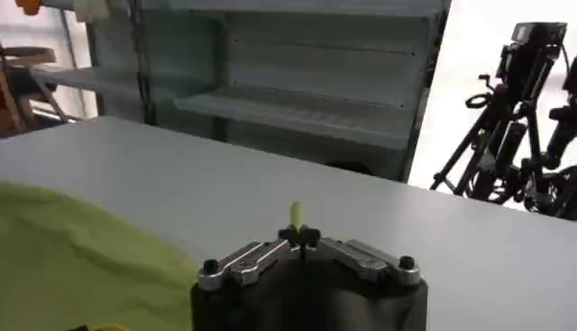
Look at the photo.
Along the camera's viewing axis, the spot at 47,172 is 18.5 inches out.
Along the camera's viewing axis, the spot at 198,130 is 53.8 inches out.
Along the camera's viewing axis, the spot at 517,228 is 15.3 inches out.
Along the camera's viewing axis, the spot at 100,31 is 66.9 inches out.
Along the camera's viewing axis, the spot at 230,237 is 13.5 inches out.
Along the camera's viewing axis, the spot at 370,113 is 43.4 inches out.
